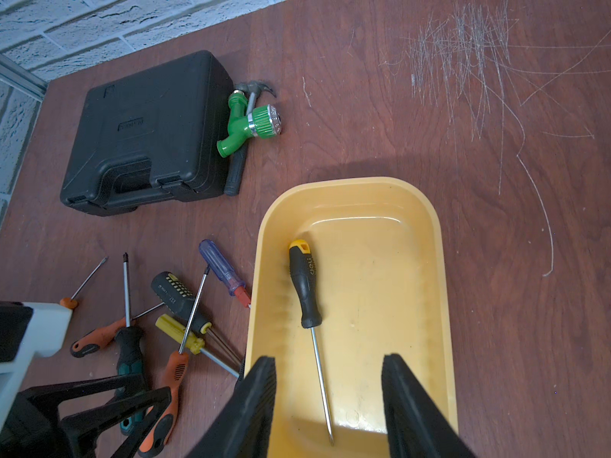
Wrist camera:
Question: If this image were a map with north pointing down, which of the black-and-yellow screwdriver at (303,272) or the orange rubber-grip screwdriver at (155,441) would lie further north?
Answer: the orange rubber-grip screwdriver

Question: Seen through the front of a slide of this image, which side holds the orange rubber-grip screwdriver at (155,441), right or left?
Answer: left

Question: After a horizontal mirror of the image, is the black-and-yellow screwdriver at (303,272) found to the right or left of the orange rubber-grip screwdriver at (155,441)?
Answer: left

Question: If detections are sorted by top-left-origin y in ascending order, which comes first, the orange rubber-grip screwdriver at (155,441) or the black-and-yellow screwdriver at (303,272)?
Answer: the black-and-yellow screwdriver

